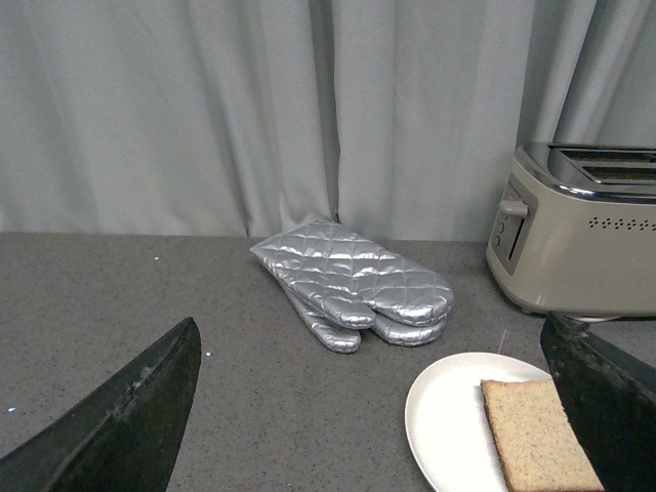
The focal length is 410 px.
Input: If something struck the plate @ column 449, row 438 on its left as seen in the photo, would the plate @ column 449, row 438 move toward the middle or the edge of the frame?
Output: the edge
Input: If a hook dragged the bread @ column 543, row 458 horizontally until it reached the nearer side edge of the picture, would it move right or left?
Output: right
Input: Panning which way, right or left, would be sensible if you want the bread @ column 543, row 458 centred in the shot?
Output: right
